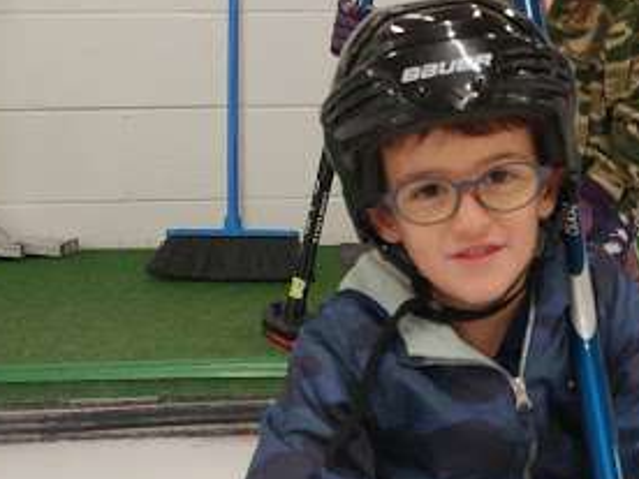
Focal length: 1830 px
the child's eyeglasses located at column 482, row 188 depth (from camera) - 1.4 m
